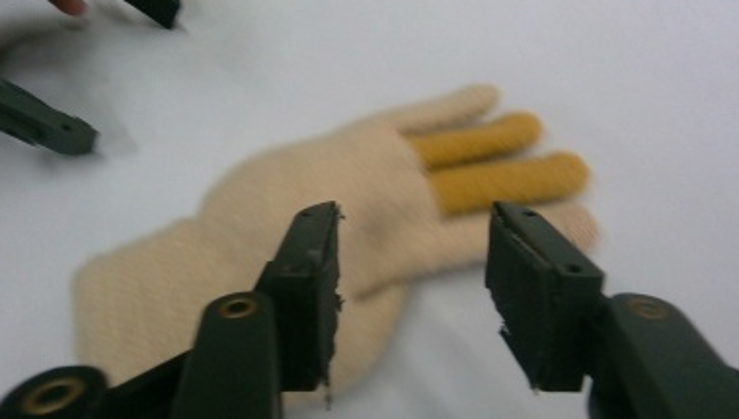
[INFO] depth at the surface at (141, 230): 7.2 in
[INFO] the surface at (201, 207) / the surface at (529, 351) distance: 5.9 in
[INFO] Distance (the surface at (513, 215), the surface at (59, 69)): 10.3 in
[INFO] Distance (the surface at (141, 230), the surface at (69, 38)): 5.9 in
